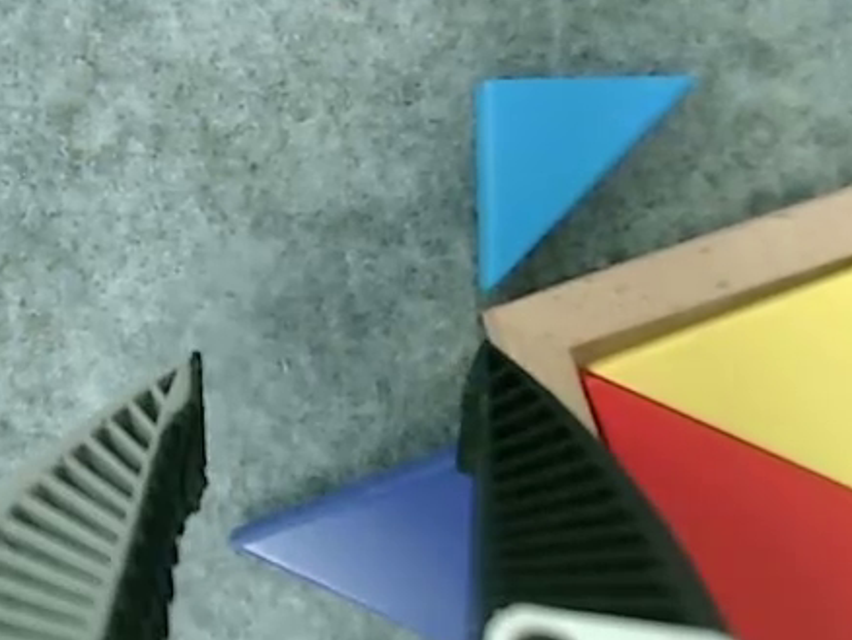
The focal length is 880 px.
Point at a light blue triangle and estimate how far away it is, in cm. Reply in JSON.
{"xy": [551, 150], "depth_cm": 14.3}
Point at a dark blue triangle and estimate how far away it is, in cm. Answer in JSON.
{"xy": [386, 539], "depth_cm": 14.5}
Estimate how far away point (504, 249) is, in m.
0.144
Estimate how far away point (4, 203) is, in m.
0.163
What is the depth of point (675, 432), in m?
0.137
